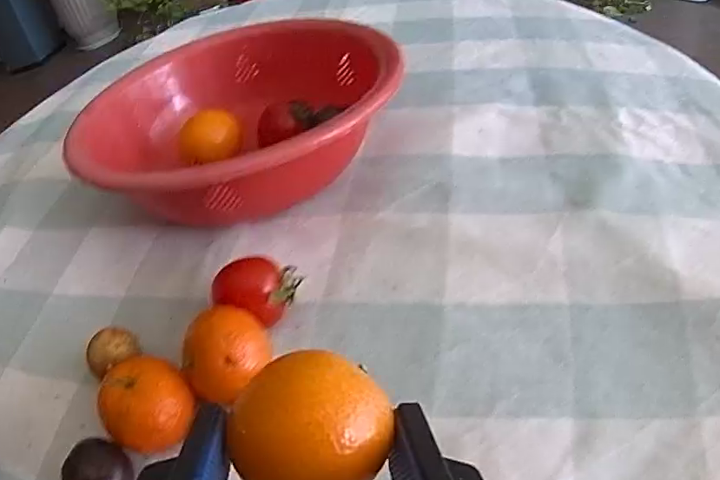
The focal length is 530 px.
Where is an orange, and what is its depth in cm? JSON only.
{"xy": [312, 423], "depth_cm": 10.2}
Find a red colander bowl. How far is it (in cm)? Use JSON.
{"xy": [119, 144], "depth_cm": 30.7}
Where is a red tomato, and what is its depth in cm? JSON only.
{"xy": [254, 286], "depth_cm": 21.6}
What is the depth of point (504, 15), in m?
0.40
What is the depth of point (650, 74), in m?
0.31
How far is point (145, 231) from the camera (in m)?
0.30
